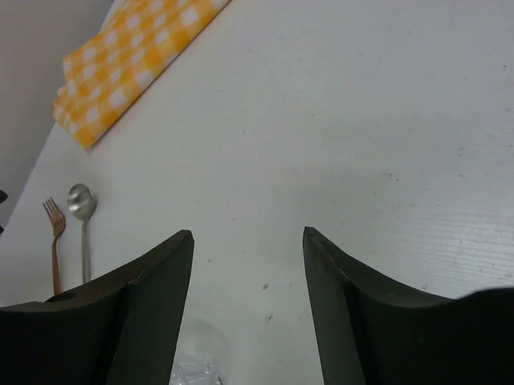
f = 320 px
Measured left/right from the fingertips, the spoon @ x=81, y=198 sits 9.4 in left.
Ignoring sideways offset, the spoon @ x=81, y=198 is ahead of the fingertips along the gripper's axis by 7.7 in.
